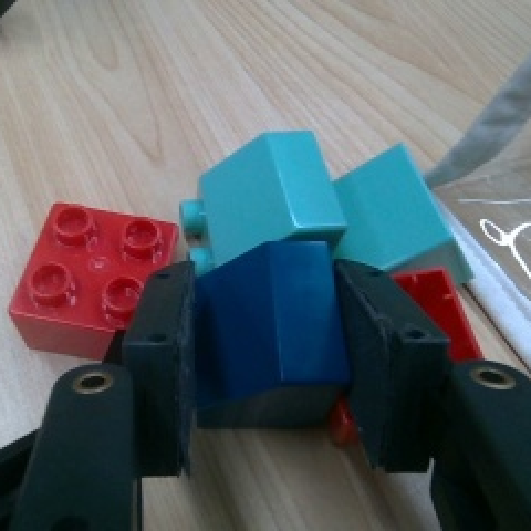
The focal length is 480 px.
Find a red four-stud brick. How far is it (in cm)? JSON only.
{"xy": [91, 275], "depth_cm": 10.8}
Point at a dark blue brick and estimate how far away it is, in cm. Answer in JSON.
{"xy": [266, 321], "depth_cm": 8.4}
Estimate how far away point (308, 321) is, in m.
0.084
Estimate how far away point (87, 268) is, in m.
0.109
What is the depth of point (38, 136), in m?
0.154
